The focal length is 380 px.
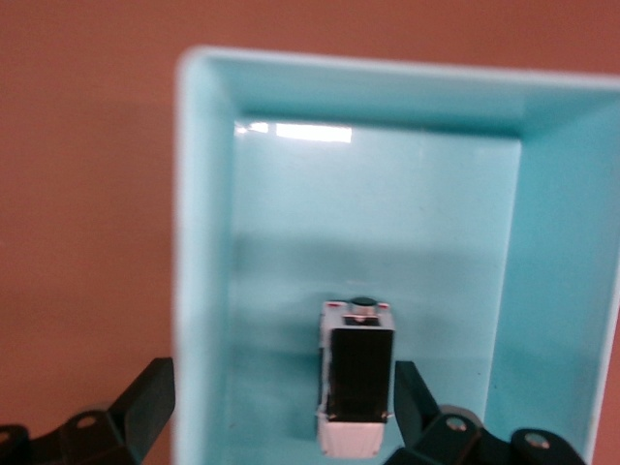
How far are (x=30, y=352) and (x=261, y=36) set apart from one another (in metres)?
0.312

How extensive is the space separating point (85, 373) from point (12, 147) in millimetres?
188

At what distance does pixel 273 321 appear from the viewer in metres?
0.305

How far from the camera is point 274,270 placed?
30.0cm

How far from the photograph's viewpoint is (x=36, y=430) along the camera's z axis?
0.311 metres

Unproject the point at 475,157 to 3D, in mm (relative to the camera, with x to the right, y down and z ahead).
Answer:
(128, -60, 292)

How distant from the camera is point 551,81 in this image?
0.187m

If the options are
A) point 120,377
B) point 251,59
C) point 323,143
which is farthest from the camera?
point 120,377

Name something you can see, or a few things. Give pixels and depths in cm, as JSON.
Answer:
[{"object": "jeep", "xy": [356, 387], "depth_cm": 25.9}]

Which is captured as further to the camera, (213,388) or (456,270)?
(456,270)

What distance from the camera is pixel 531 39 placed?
11.26 inches

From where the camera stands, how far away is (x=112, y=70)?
280mm

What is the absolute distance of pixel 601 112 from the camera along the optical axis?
214mm

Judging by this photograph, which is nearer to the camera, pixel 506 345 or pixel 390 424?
pixel 506 345

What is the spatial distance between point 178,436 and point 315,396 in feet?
0.430

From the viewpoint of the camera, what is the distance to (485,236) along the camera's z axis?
0.990 feet

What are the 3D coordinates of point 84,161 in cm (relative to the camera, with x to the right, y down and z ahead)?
(-17.6, -5.6, 28.7)

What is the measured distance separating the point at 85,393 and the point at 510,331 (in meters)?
0.351
